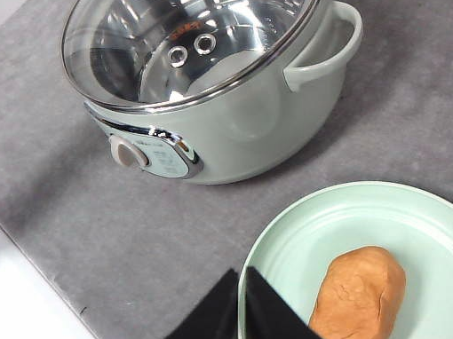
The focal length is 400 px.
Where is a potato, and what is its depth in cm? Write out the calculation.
Location: (361, 290)
Endpoints: (320, 290), (395, 315)
Span in the image = sqrt((395 - 320)^2 + (315 - 290)^2) = 79 px
True span ≈ 5.2 cm
Depth = focal length * true span / span in the image = 400 * 5.2 / 79 = 26.3 cm
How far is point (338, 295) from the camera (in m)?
0.271
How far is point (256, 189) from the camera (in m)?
0.396
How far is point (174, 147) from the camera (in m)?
0.325
